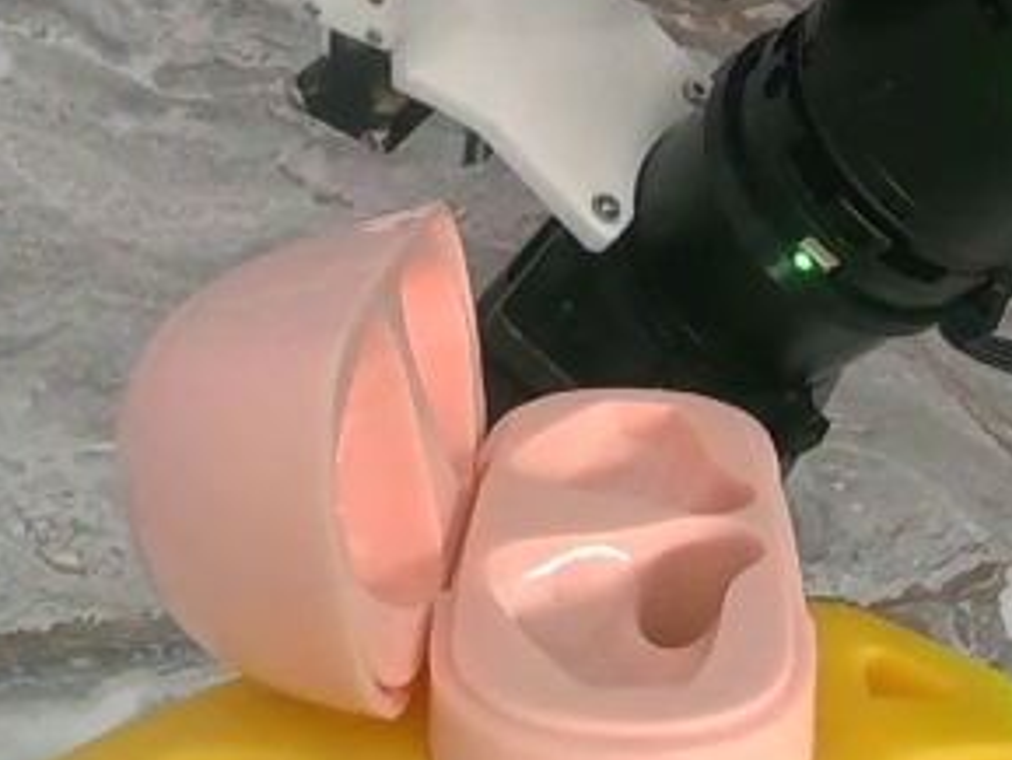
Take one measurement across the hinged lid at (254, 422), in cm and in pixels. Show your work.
Physical size ≈ 2.1 cm
Edge pixels: (131, 392), (471, 477)
Size in the image = √((471 - 131)² + (477 - 392)²) = 350 px
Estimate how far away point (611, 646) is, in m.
0.076
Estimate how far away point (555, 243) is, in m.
0.262
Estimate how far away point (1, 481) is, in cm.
33.3
